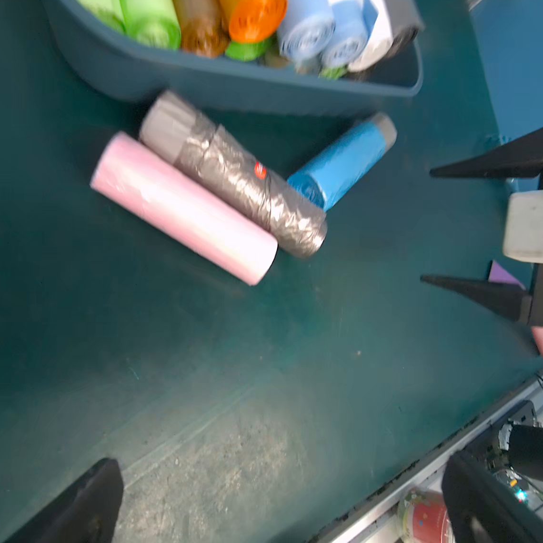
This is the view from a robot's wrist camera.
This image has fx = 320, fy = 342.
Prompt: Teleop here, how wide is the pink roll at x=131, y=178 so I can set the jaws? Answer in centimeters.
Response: 3.8 centimeters.

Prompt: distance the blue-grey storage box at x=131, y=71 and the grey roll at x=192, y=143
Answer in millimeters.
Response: 49 millimeters.

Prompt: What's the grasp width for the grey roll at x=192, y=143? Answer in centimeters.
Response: 3.9 centimeters.

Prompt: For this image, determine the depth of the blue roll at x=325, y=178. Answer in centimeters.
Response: 28.1 centimeters.

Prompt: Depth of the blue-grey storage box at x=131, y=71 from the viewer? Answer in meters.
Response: 0.193 meters.

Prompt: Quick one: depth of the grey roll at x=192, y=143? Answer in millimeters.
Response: 215 millimeters.

